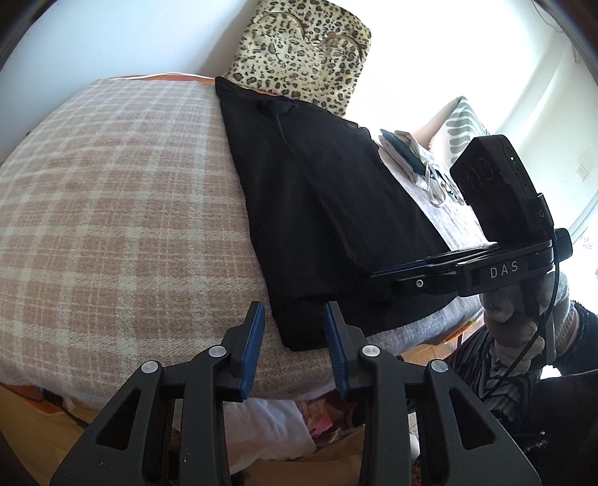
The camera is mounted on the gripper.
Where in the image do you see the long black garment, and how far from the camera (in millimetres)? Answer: (328, 209), 232 millimetres
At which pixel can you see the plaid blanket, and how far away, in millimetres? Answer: (123, 209), 142 millimetres
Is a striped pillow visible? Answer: yes
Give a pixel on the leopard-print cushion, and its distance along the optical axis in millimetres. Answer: (302, 56), 466 millimetres
